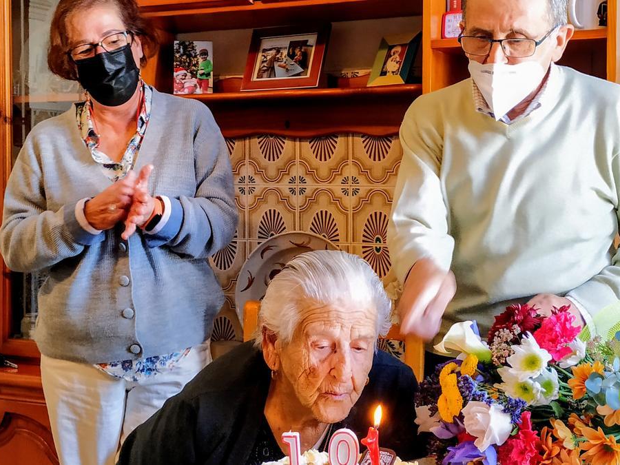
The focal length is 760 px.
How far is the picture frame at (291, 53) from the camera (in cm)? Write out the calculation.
Opposite edges: (247, 57), (325, 57)
Actual size ≈ 22.5 cm
Apparent size = 325 - 247 = 78 px
Depth = focal length · actual size / apparent size = 760 · 22.5 / 78 = 219.2 cm
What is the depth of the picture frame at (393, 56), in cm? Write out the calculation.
Opposite edges: (420, 31), (367, 86)
Actual size ≈ 20.7 cm
Apparent size = √((420 - 367)² + (86 - 31)²) = 76 px
Depth = focal length · actual size / apparent size = 760 · 20.7 / 76 = 207.0 cm
